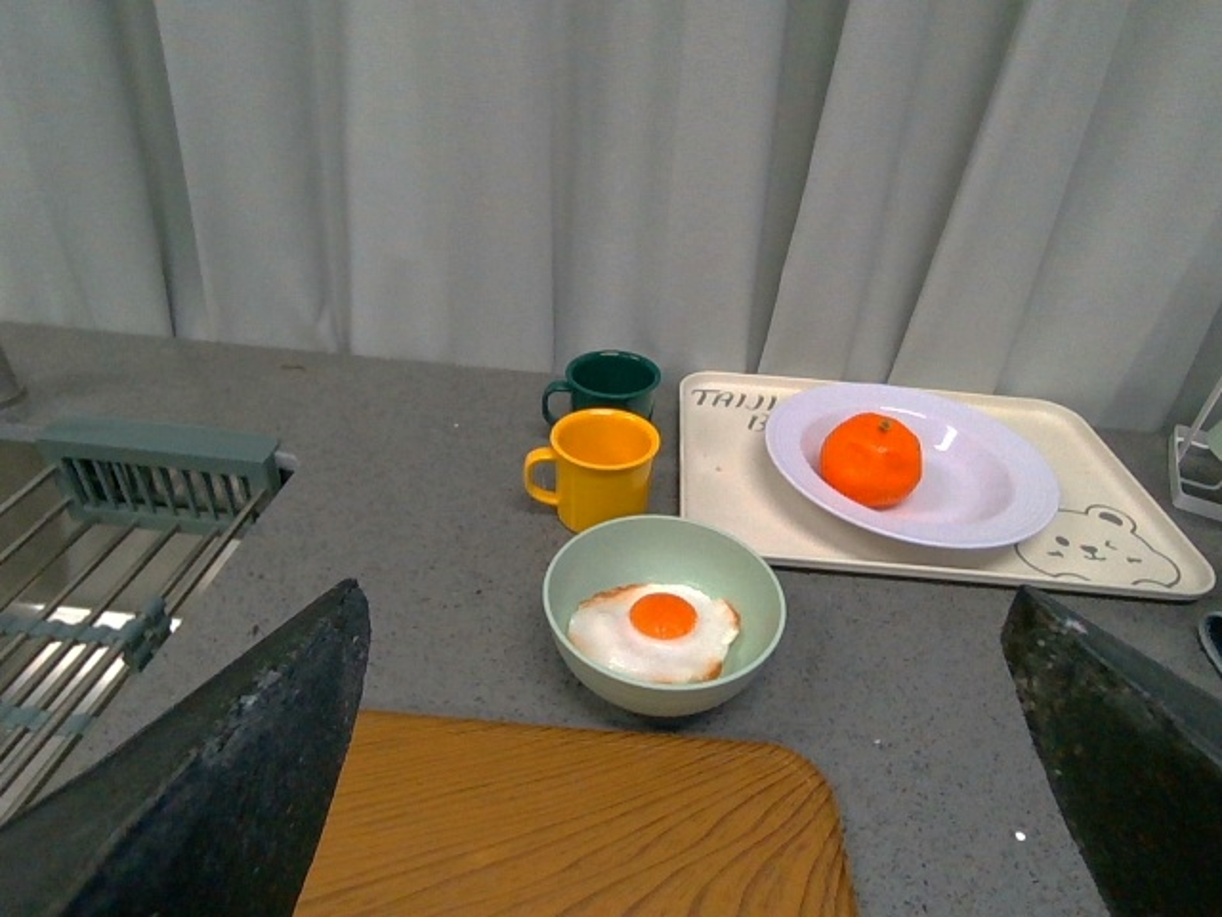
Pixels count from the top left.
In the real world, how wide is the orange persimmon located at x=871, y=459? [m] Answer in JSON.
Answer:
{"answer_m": 0.074}
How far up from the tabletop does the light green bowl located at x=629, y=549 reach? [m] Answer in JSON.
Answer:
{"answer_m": 0.052}
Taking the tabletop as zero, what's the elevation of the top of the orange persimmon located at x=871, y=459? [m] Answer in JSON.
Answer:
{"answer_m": 0.065}
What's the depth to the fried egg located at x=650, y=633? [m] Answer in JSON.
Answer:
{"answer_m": 0.442}
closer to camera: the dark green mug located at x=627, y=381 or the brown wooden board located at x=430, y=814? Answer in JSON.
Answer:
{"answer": "brown wooden board"}
